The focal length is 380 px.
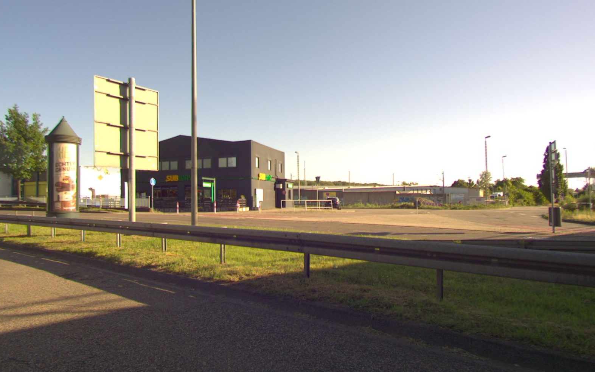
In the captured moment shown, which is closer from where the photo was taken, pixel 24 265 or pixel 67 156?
pixel 24 265

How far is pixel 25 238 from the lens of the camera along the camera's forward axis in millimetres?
12664

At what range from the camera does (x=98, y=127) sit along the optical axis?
1241 cm

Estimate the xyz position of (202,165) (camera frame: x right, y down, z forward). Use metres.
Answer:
(-10.73, -2.26, 41.88)

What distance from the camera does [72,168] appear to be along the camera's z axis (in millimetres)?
19020

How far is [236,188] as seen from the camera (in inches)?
1588

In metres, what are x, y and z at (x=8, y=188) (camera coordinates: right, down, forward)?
(-45.32, 0.33, 56.59)

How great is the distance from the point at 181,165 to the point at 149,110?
29653mm

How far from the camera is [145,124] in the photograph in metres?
14.0

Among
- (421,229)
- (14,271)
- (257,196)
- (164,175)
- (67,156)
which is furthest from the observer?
(164,175)

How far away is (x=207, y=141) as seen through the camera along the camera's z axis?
4182 centimetres

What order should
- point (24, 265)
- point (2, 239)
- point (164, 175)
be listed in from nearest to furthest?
point (24, 265)
point (2, 239)
point (164, 175)

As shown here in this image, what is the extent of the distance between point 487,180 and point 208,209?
40.4 metres

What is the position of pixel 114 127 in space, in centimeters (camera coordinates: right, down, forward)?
(-645, -200, 1291)

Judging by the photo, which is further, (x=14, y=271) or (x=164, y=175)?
(x=164, y=175)

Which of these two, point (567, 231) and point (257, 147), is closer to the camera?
point (567, 231)

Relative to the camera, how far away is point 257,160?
1654 inches

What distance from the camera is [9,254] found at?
9.99 meters

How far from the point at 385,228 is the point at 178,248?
1071 cm

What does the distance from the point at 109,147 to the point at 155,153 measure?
1831mm

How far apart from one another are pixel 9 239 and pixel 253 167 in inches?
1124

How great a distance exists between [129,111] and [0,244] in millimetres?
5796

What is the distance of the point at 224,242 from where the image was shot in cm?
655
